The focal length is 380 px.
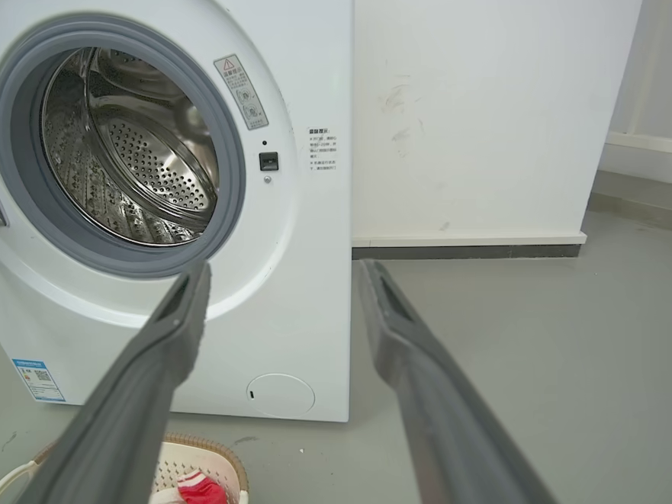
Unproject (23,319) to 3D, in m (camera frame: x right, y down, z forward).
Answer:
(-0.516, 0.113, 0.551)

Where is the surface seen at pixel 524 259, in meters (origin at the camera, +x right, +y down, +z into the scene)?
(0.539, 0.022, 1.186)

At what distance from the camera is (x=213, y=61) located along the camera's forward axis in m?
0.394

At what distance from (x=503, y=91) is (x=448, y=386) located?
1054 millimetres

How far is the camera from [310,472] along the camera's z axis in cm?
61.4

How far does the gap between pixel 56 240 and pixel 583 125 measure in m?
1.180

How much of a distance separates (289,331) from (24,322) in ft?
1.468

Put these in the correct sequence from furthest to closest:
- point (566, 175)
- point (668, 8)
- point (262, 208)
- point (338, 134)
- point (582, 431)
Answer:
point (668, 8), point (566, 175), point (582, 431), point (262, 208), point (338, 134)

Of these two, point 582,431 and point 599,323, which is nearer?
point 582,431

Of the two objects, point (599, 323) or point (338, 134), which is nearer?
point (338, 134)

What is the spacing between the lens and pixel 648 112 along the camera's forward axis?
4.758ft

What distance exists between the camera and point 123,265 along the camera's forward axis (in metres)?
0.523

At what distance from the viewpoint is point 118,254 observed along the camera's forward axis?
1.757ft

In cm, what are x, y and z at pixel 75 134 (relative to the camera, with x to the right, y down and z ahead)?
(-55.8, -25.4, 73.3)

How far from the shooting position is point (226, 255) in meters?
0.513

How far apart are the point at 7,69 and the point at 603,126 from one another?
1221mm

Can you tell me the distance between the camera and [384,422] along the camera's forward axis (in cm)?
70.3

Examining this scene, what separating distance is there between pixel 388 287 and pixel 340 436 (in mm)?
652

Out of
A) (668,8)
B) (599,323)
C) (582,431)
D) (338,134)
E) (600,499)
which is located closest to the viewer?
(338,134)

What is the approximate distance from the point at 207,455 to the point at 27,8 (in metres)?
0.584

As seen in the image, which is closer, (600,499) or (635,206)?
(600,499)

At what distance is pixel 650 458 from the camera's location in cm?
65.6

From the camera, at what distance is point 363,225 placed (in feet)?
3.716
